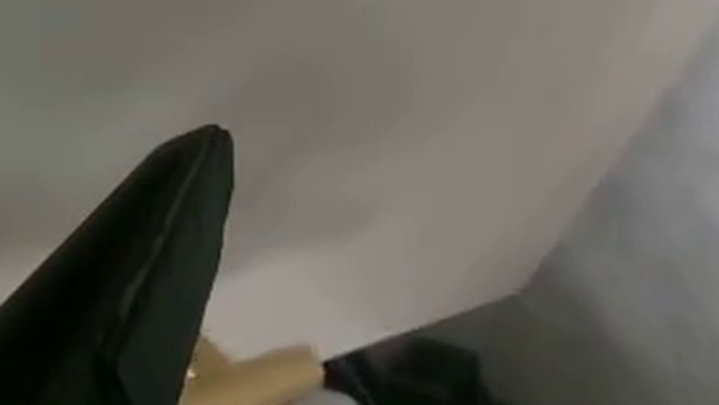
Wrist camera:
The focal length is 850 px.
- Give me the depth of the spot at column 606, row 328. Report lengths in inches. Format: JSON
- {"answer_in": 27.3}
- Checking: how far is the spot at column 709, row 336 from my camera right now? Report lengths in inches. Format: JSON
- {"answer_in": 26.1}
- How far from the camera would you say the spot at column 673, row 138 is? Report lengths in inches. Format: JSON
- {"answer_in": 26.2}
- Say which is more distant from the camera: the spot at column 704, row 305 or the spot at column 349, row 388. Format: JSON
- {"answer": "spot at column 704, row 305"}
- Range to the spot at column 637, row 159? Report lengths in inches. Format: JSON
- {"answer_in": 26.7}
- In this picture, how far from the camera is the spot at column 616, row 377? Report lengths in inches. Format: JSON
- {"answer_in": 27.3}
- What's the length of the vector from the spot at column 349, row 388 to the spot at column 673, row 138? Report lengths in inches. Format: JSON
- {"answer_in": 13.4}
